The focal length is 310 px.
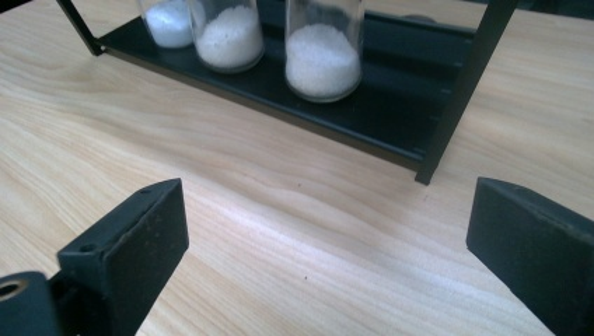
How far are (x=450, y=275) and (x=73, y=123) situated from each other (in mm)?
314

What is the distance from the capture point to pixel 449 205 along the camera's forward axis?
0.653 feet

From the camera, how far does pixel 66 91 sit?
0.979ft

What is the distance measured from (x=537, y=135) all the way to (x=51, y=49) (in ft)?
1.654

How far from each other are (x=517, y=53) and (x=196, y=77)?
1.065ft

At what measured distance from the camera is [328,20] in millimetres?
208

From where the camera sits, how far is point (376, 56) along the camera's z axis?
29.7 cm

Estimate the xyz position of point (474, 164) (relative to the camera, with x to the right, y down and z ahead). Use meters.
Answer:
(0.129, -0.003, 0.221)

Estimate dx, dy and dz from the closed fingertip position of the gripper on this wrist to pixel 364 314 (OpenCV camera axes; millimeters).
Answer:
(26, 69, 44)

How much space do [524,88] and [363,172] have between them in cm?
18.7

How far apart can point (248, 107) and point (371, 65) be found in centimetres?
12.3

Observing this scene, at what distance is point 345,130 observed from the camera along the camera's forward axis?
0.226 m

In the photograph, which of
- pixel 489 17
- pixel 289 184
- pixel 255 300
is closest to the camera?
pixel 489 17

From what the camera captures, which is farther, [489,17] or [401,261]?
[401,261]

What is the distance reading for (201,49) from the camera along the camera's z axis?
0.271 meters

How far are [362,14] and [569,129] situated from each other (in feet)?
0.618

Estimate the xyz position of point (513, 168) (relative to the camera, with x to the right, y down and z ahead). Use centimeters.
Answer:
(15.5, 0.0, 21.7)

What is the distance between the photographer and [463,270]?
0.169m

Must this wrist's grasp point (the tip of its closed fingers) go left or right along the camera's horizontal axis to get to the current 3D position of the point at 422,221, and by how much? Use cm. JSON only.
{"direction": "right", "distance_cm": 7.0}

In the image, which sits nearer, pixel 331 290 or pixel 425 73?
pixel 331 290

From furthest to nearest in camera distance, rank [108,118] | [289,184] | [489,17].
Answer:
[108,118] > [289,184] > [489,17]

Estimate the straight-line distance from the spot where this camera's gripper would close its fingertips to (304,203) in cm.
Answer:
9.2

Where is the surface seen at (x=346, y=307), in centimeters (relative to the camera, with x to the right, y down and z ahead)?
(2.6, 7.3, 15.9)

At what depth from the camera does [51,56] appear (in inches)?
13.54

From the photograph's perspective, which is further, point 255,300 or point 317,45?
point 317,45

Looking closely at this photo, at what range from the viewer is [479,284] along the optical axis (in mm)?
164

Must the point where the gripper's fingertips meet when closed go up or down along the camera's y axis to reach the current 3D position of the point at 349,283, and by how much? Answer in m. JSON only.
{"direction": "down", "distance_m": 0.056}
